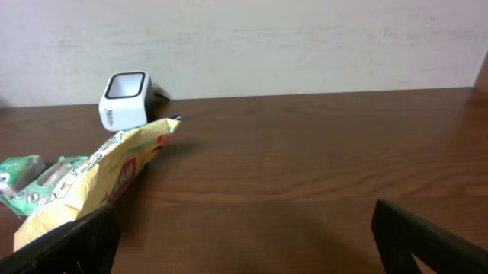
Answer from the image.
<question>Please find the distance between the yellowish packet at (90, 186) and the gripper's fingertips. In centimeters, please. Leave out the unit.</question>
<answer>20.2</answer>
